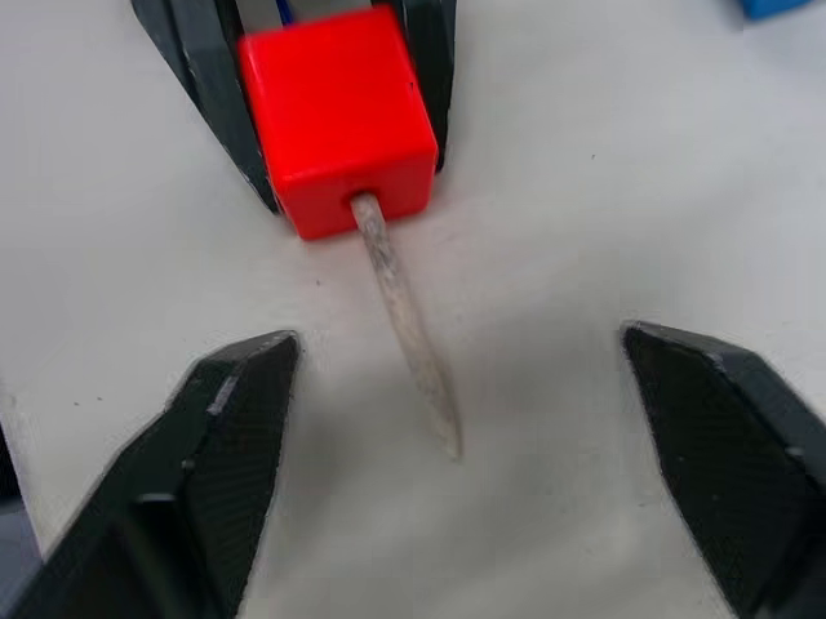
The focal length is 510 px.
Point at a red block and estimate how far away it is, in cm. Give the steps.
Location: (340, 115)
Edges: (261, 142), (421, 100)
Size in pixels = √((421 − 261)² + (142 − 100)²) = 165 px
Actual size ≈ 3.0 cm
Distance = focal length × actual size / size in pixels = 510 × 3.0 / 165 = 9.3 cm
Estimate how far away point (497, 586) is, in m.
0.096
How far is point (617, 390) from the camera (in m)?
0.106
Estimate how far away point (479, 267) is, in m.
0.113
